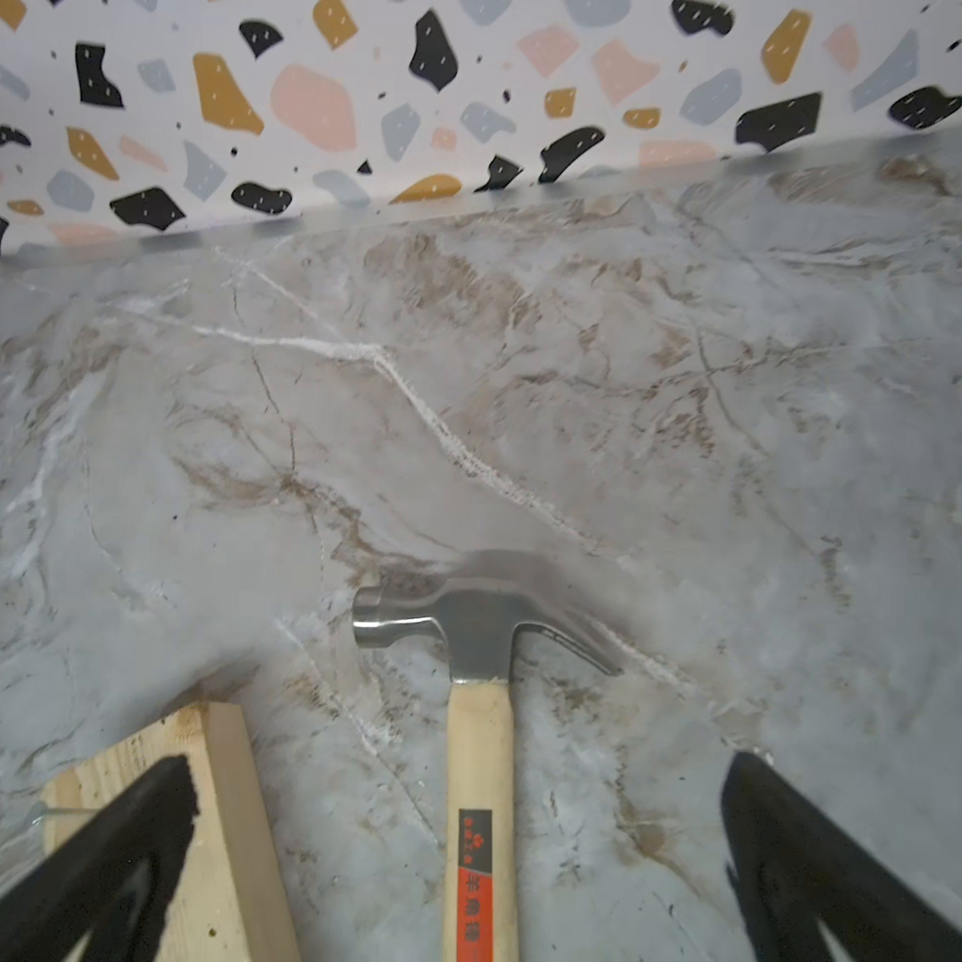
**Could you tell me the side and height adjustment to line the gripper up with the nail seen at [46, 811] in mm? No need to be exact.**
183 millimeters left / 141 millimeters down

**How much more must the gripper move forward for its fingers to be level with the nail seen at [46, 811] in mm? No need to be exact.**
about 87 millimeters

